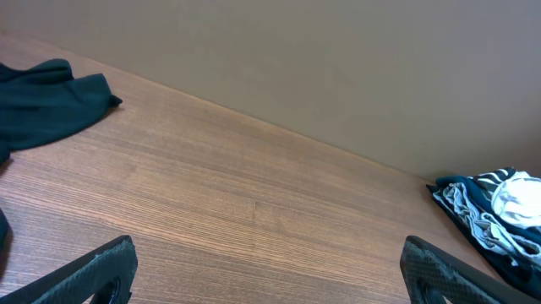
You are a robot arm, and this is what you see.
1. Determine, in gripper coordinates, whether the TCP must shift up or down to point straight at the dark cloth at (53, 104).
down
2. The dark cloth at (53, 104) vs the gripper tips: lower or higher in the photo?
higher
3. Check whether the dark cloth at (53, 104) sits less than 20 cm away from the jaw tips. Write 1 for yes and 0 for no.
0
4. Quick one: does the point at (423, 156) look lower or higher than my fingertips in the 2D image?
higher
